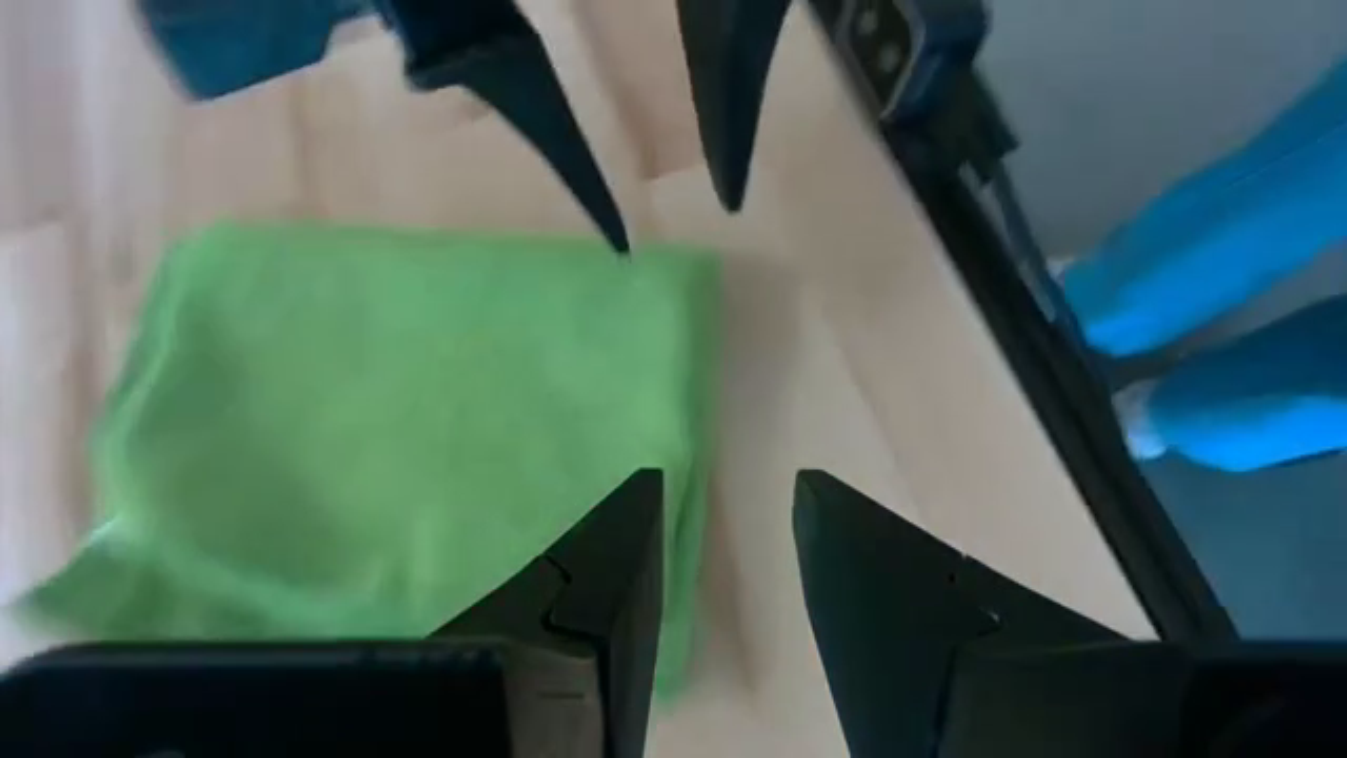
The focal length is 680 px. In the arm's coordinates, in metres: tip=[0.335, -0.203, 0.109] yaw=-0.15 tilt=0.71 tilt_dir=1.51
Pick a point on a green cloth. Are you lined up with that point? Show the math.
Green cloth: at (400, 390)
Spot straight below the gripper: (739, 572)
Offset right in the picture: about -0.121 m
Offset up in the picture: about 0.065 m
Picture right, in the arm's axes = (cos(yaw), sin(yaw)) = (cos(-0.15), sin(-0.15)) = (0.989, -0.149)
Picture up, in the arm's axes = (-sin(yaw), cos(yaw)) = (0.149, 0.989)
Move = offset right * picture right + offset up * picture up = -0.121 * (0.989, -0.149) + 0.065 * (0.149, 0.989) = (-0.110, 0.082) m
Goal = tip + move = (0.335, -0.203) + (-0.110, 0.082) = (0.225, -0.121) m
Distance to move = sqrt((-0.110)^2 + 0.082^2) = 0.137 m
Lined up (within 0.02 m)? 0.137 >= 0.02, so no
